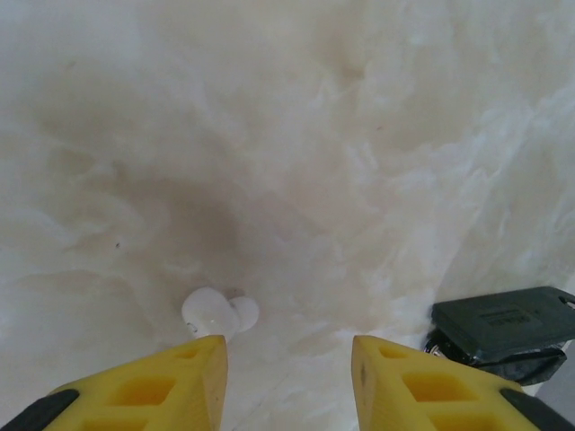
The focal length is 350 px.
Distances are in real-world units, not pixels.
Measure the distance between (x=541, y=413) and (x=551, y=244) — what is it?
243mm

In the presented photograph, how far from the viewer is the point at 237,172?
115 mm

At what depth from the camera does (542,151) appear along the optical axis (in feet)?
0.666

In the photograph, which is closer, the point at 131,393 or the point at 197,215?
the point at 131,393

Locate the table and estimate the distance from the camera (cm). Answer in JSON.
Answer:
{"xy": [314, 135], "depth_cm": 12.4}

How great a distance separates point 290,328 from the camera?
149 mm

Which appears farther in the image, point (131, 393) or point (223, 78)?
point (223, 78)

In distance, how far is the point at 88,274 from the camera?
10.2cm

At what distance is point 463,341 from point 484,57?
139 millimetres

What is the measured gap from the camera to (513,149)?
0.188 m

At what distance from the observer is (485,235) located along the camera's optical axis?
0.202 meters

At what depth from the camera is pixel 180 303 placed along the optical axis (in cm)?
12.0

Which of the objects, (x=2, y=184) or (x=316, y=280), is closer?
(x=2, y=184)

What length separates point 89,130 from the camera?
0.091m

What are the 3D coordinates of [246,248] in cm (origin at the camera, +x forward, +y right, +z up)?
(12.6, -1.5, -1.0)

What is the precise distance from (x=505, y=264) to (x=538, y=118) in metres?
0.091

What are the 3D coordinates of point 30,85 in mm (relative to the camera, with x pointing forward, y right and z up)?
(82, -60, 31)

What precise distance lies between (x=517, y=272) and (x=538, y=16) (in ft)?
0.512
